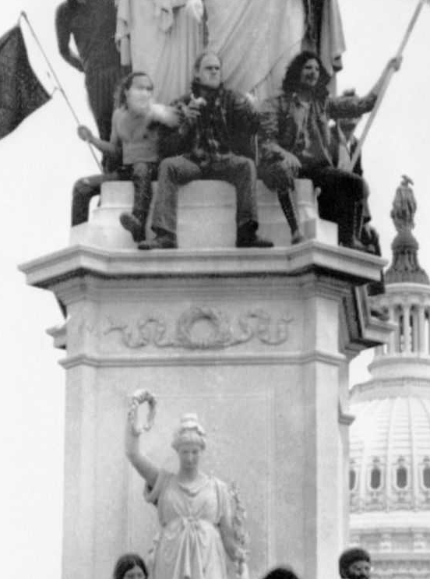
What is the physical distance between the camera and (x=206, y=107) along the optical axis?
2540cm

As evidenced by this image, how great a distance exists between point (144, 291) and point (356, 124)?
10.5ft

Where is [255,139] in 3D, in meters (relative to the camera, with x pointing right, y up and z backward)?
(0.36, 1.34, -25.49)

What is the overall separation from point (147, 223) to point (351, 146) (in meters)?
2.73

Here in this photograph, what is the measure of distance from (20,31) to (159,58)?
4.84ft

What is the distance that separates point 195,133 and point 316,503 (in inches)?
138

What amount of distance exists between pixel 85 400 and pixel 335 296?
2.36 metres

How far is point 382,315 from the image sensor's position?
1157 inches

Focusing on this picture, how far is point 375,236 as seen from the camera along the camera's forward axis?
87.3 ft

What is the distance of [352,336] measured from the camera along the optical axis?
2644 centimetres

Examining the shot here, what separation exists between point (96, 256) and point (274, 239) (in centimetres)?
160

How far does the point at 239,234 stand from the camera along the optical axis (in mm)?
25029

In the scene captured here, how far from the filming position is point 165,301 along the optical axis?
2510 cm

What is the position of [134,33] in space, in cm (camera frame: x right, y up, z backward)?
(-74, 235, -2636)

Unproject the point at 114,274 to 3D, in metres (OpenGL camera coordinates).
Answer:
(-0.88, 0.13, -25.00)

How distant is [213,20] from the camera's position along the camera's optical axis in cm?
2626

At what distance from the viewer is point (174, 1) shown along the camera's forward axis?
86.1ft

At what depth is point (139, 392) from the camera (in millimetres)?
23199
